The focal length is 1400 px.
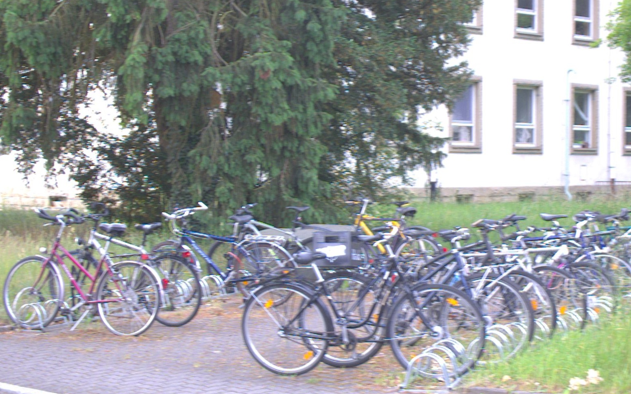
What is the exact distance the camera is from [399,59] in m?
21.9

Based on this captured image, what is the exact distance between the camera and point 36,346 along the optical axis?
12.5 m

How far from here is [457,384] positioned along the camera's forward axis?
31.4 feet

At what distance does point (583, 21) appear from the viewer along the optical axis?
145ft

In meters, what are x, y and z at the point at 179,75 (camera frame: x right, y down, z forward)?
(-1.78, -1.59, 18.32)

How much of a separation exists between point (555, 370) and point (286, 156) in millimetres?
10430

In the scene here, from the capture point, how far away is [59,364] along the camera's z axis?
11.5 meters

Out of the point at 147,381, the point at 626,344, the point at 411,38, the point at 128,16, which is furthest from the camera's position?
the point at 411,38

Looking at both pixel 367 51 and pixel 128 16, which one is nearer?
pixel 128 16

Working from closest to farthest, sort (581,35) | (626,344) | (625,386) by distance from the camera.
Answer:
(625,386), (626,344), (581,35)

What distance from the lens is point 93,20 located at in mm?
18550

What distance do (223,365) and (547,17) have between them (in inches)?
1316

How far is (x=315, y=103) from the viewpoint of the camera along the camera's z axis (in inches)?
752

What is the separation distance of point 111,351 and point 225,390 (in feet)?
7.91

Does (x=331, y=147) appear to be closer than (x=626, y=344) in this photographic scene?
No

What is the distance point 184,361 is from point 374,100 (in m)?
12.6

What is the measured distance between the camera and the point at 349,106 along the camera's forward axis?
73.1ft

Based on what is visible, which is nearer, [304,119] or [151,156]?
[304,119]

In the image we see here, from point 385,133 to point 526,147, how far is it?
66.3 ft

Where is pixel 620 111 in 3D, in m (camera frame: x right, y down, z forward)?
(9.98, -2.79, 45.56)

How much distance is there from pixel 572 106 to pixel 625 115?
2803mm

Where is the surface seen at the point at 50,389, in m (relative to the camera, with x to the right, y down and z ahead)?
(-1.95, 1.41, 10.32)

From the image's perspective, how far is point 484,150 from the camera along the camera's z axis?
4079 centimetres
